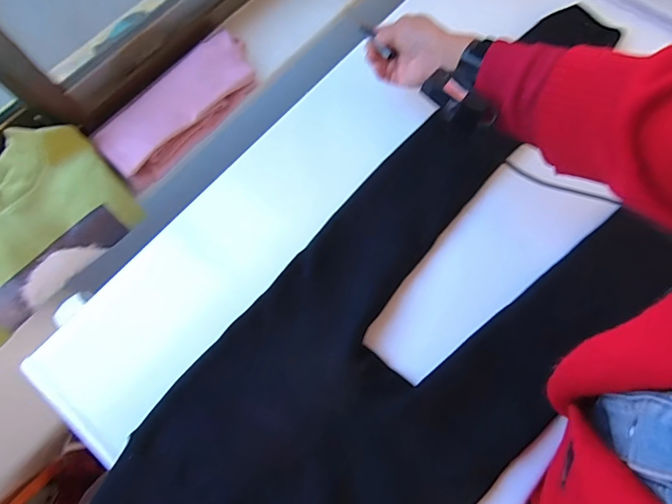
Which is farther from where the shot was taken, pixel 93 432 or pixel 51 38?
pixel 51 38

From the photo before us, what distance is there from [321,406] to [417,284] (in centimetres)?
19.4

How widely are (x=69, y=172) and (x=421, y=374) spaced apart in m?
0.53

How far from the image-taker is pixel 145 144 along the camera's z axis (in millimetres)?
578

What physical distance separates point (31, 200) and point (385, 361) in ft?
1.62

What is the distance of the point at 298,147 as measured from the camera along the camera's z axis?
24.27 inches

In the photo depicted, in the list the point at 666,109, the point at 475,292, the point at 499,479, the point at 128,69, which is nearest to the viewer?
the point at 666,109

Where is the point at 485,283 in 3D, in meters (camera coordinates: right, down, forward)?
(0.195, 0.040, 0.529)

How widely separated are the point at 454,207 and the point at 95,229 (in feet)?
1.60

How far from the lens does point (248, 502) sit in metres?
0.43

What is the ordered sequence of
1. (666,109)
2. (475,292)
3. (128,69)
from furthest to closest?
(128,69), (475,292), (666,109)

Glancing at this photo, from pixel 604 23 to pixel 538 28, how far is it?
0.328 feet

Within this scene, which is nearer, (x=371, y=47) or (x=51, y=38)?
(x=371, y=47)

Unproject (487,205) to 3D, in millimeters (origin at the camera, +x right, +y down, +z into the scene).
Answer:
(206, -63, 551)

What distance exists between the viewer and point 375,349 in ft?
1.64

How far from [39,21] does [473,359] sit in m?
2.43

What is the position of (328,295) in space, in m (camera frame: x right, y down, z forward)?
(-0.009, 0.054, 0.514)

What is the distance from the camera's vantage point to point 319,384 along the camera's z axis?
0.47 m

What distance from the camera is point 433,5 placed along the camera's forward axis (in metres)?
0.68

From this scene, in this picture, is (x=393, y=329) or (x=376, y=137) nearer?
(x=393, y=329)

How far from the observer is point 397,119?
63.0cm

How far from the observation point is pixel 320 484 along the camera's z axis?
1.435 feet

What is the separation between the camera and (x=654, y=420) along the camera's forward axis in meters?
0.23
